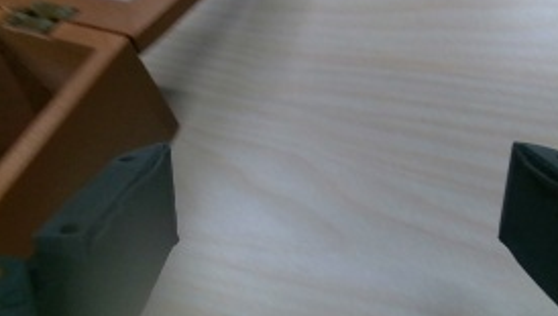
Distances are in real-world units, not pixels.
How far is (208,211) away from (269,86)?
0.060 metres

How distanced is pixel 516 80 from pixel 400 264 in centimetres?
9.0

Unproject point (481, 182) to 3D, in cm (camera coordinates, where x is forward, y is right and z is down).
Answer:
(15.3, 7.1, 0.9)

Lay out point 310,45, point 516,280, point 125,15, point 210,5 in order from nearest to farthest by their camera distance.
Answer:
point 516,280
point 125,15
point 310,45
point 210,5

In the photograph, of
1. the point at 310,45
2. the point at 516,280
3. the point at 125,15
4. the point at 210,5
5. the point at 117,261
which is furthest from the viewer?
the point at 210,5

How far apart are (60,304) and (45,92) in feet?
0.454

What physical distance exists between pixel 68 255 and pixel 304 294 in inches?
3.63

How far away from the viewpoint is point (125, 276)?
0.254 feet

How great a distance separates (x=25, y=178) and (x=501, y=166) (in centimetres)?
15.3

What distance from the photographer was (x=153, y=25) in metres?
0.154

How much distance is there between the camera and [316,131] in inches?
6.89

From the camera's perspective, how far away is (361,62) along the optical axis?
18.9 cm

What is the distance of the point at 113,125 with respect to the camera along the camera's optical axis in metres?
0.153

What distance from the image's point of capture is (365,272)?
14.4cm

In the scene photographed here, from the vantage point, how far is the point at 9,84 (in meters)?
0.179

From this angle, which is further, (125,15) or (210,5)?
(210,5)

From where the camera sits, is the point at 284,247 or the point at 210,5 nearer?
the point at 284,247

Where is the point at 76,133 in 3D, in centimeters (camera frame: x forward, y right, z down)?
(14.0, -6.3, -0.8)

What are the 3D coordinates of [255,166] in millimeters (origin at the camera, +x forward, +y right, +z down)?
(172, -9, 3)

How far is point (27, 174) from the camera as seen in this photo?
128 millimetres

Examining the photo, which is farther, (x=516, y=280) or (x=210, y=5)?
(x=210, y=5)

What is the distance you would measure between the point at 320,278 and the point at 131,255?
80 mm

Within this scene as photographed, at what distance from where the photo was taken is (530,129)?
0.522ft
